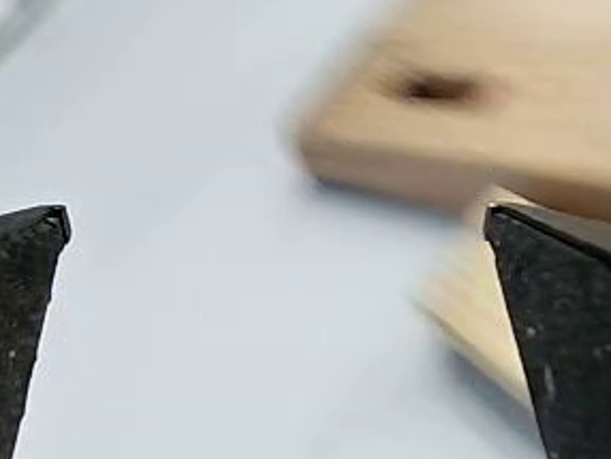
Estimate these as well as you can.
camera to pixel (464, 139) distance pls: From the look of it, pixel (464, 139) is 17.7 cm from the camera.
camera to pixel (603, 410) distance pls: From the look of it, pixel (603, 410) is 7.3 cm from the camera.
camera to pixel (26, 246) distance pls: From the look of it, pixel (26, 246) is 8.2 cm from the camera.
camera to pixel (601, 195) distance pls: From the look of it, pixel (601, 195) is 15.1 cm from the camera.
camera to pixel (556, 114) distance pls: From the look of it, pixel (556, 114) is 16.8 cm from the camera.
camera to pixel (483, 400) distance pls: From the look of it, pixel (483, 400) is 15.4 cm from the camera.
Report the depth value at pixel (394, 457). Pixel (394, 457) lies at roughly 15.5 cm from the camera.
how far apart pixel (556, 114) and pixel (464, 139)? A straight line from pixel (556, 114) to pixel (464, 139) would be 2.3 cm long.
